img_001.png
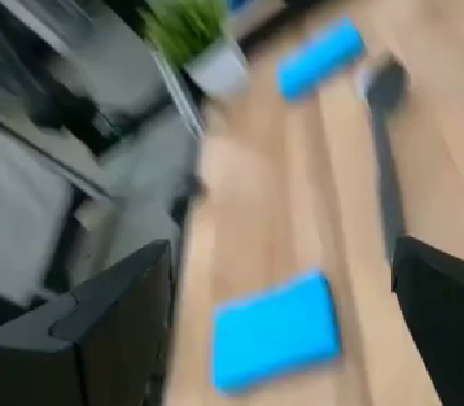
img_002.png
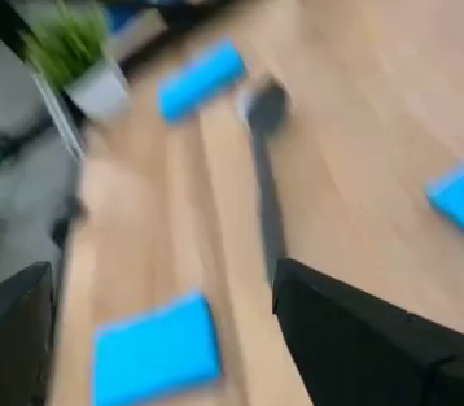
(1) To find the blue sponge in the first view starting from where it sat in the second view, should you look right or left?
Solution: Right
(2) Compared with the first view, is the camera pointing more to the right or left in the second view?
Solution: Right
